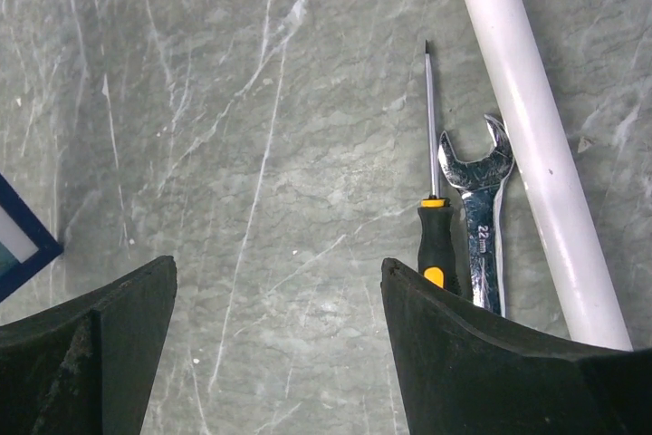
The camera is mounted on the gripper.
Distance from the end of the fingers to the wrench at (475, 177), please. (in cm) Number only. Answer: 15.3
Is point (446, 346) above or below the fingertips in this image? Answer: below
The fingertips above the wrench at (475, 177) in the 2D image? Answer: no
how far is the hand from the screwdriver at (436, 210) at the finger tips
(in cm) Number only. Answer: 13.4
